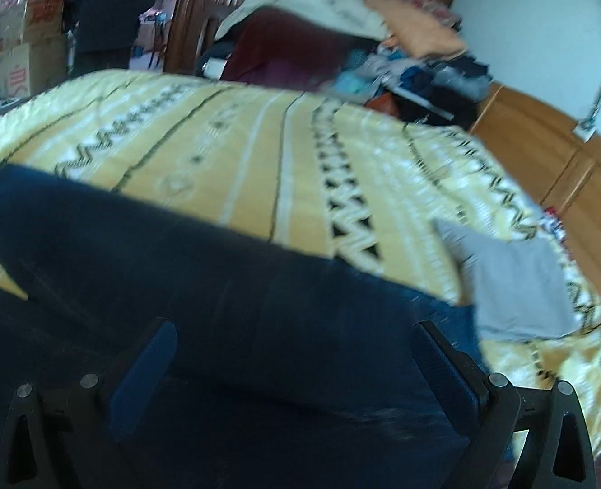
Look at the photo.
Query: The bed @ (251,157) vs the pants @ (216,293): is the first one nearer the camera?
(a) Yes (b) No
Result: b
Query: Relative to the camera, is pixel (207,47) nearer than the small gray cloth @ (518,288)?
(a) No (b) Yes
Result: a
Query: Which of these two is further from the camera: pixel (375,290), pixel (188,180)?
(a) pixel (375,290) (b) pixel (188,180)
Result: b
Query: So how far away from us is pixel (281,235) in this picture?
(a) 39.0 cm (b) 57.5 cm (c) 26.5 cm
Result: a
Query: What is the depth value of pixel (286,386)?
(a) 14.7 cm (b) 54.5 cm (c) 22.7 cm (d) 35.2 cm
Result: c
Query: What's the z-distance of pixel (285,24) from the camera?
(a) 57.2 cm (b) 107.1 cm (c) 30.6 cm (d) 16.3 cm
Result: b
